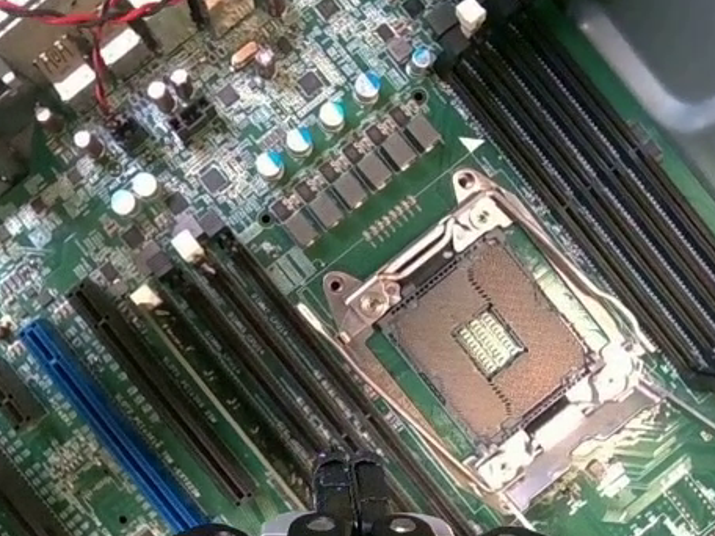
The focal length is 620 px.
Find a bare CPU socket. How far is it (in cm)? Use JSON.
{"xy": [479, 331], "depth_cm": 20.8}
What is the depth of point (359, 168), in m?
0.203
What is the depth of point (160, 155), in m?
0.209
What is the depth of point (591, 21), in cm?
20.5
